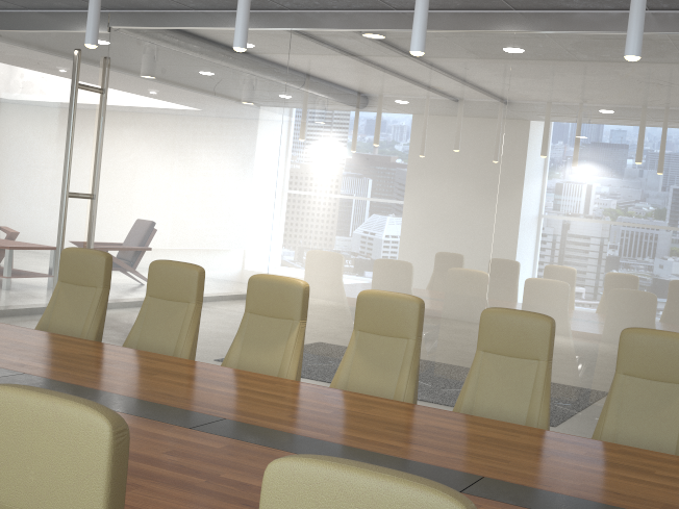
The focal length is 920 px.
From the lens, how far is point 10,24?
372 inches

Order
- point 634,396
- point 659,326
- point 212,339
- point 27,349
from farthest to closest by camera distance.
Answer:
point 212,339 > point 659,326 > point 27,349 > point 634,396

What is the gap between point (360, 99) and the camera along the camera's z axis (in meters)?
7.59

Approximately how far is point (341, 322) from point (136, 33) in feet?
11.1

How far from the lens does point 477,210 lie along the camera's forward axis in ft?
23.3

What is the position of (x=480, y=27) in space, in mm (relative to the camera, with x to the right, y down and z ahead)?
(1090, -1754, 7059)

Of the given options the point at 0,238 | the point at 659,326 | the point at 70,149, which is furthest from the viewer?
the point at 0,238

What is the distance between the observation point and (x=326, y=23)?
7710 millimetres

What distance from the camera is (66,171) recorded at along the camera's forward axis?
8854 millimetres

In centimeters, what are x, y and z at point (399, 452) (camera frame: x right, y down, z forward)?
(25, 82, 383)

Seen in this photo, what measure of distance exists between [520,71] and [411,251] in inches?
64.6

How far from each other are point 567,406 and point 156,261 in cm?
314

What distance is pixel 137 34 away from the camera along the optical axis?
8704mm

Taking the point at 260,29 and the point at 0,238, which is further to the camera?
the point at 0,238

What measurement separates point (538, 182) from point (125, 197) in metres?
3.98

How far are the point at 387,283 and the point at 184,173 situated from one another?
7.39 ft

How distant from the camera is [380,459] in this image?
3.69 meters

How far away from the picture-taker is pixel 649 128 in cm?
648

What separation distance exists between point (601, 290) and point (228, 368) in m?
2.88

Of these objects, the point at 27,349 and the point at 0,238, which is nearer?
the point at 27,349

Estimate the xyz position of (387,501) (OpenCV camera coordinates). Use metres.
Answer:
(0.09, 0.44, 1.67)

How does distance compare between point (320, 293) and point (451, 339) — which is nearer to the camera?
point (451, 339)

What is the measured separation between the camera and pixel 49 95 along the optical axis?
9.22 m
